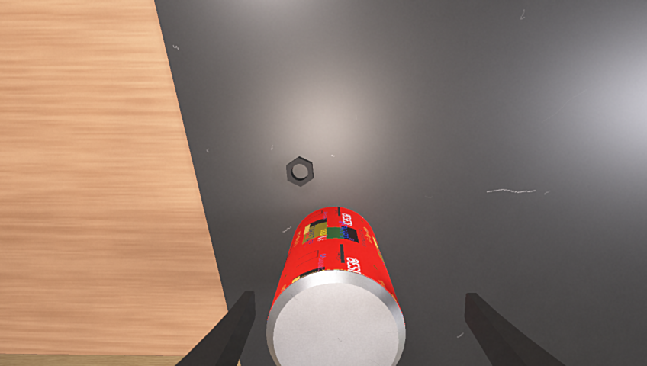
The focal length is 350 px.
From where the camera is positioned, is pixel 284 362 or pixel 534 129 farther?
pixel 534 129

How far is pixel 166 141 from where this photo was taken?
0.273 metres

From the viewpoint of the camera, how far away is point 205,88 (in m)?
0.262

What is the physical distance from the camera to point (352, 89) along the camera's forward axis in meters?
0.260

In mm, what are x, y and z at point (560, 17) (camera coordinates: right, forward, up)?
(166, 247, 116)

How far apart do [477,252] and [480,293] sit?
3.5cm

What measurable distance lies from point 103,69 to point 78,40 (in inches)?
1.03

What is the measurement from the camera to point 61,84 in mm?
266

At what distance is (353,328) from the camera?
0.531 ft

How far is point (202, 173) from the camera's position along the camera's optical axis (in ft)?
0.900

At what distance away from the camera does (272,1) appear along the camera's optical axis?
0.250 meters

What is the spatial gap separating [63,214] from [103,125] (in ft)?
0.270

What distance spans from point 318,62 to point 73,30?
0.594ft

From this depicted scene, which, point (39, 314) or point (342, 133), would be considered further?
point (39, 314)

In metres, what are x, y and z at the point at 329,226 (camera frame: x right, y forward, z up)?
(0.004, 0.225, -0.027)

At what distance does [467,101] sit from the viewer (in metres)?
0.259

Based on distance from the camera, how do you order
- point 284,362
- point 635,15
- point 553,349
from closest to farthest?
point 284,362 < point 635,15 < point 553,349
